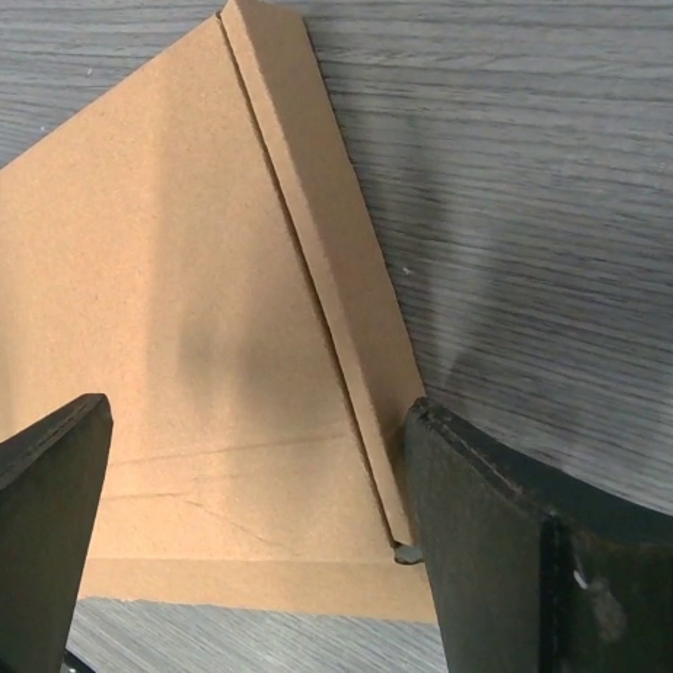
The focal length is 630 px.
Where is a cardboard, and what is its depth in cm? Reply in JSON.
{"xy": [155, 271], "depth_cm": 16.6}
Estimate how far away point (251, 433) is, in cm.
16.2
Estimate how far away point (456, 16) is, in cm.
14.1
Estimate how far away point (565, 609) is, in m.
0.07
